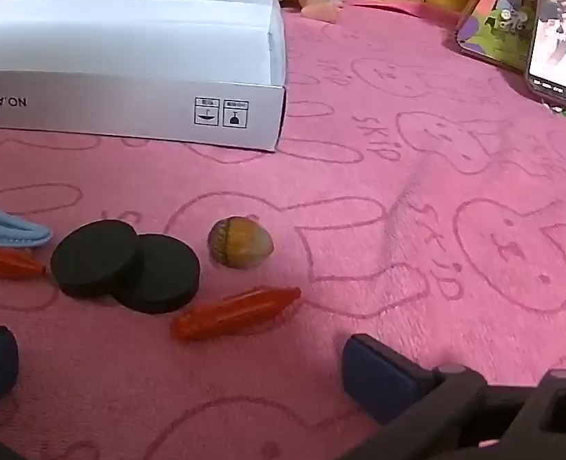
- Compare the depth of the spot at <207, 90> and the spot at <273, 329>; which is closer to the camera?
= spot at <273, 329>
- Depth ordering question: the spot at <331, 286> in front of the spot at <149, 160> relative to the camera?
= yes
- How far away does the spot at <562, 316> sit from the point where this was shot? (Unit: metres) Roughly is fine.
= 0.20
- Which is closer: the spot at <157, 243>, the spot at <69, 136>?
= spot at <157, 243>
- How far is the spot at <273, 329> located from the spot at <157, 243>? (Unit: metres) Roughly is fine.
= 0.05
